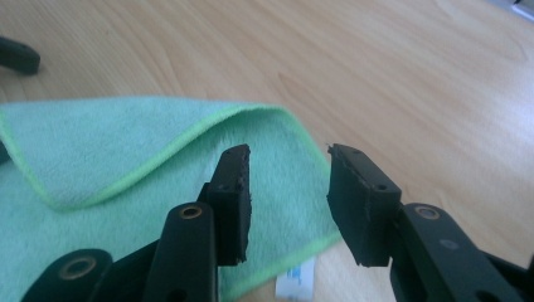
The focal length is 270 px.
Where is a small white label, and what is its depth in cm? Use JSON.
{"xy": [296, 283], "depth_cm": 15.1}
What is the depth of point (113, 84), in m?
0.22
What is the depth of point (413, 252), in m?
0.06
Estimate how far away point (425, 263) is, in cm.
5.5
